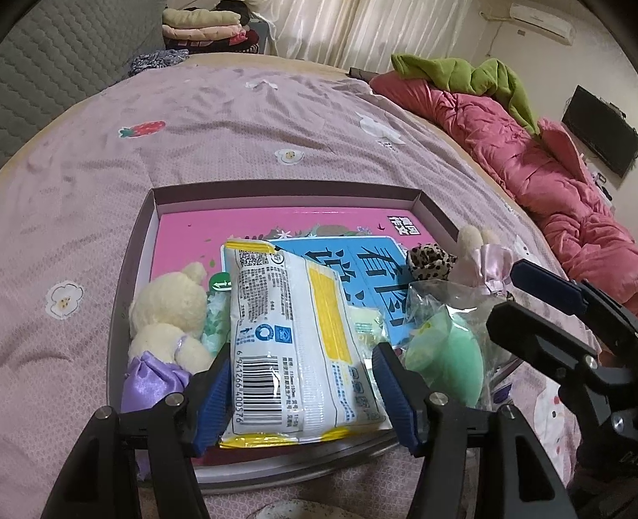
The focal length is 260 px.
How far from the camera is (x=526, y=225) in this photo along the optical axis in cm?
43.4

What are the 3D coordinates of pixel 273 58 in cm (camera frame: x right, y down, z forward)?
(-22.6, -109.7, 108.4)

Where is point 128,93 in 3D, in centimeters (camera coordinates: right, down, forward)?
(-42.2, -39.3, 38.1)

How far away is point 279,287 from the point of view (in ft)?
0.414

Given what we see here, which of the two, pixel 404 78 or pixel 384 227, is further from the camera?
pixel 404 78

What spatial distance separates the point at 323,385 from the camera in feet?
0.330

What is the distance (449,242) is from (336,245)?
13.3 cm

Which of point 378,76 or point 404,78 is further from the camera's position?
point 378,76

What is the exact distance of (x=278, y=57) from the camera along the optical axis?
1.163 meters

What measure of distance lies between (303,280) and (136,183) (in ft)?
0.752

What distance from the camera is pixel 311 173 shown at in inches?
11.85

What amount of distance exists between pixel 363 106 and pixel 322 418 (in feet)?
2.249

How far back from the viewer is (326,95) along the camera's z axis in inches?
21.82

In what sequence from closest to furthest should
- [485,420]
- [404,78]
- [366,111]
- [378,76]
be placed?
[485,420]
[366,111]
[404,78]
[378,76]

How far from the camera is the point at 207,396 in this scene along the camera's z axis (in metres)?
0.072

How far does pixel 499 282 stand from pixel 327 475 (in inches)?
6.64

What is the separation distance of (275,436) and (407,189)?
0.950ft

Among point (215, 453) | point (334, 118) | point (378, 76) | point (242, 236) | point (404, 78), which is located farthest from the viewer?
point (378, 76)

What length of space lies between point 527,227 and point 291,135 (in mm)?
512

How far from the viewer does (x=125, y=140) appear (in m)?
0.268

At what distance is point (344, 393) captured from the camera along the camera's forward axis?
0.340 feet

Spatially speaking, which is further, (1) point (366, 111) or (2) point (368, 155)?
(1) point (366, 111)

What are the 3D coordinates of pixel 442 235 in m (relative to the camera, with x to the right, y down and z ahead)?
(0.140, -0.029, 0.271)
